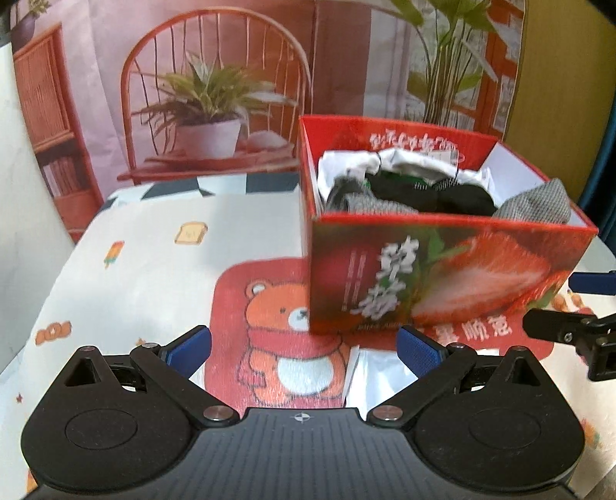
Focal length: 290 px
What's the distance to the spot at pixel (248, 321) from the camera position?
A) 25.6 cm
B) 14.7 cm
A) 25.6 cm
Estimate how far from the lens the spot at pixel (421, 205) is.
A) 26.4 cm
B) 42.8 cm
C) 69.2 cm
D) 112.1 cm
A) 26.4 cm
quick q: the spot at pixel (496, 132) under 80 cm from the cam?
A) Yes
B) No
A) Yes
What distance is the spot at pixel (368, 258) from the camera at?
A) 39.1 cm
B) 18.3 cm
B) 18.3 cm
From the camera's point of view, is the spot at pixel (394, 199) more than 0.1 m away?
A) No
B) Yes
B) Yes
